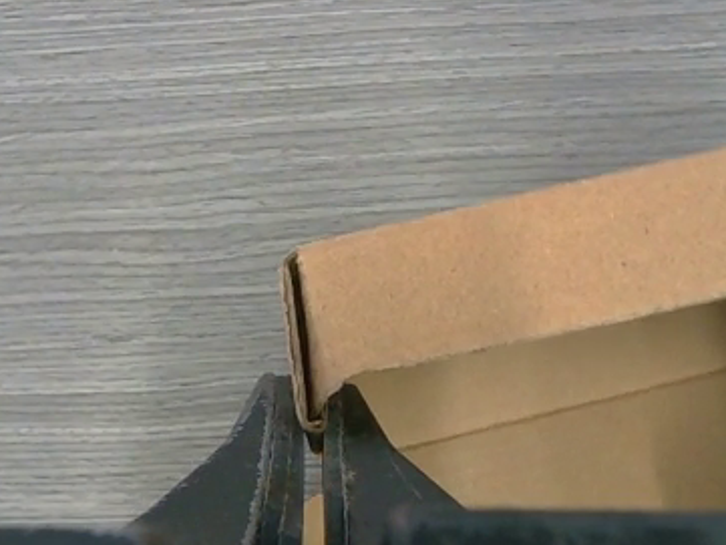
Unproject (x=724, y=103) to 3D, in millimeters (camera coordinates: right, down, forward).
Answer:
(104, -48, 232)

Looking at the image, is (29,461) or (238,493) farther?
(29,461)

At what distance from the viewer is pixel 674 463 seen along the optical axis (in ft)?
0.640

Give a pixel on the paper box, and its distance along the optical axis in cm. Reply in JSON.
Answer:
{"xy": [600, 254], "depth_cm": 11.3}

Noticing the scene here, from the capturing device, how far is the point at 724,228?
114mm

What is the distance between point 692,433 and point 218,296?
127 mm

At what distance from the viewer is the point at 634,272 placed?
0.367 feet

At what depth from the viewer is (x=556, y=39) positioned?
23.8 cm

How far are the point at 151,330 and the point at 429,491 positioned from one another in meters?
0.135

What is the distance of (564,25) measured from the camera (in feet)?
0.787

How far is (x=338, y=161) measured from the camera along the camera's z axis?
22.6cm

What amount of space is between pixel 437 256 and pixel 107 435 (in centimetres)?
12.4

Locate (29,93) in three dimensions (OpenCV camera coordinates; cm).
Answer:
(-9.9, -5.3, 23.3)

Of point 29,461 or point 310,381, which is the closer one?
point 310,381

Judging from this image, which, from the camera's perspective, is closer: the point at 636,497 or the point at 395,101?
the point at 636,497

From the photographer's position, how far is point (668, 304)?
0.110 meters

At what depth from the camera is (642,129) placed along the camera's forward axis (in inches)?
9.02
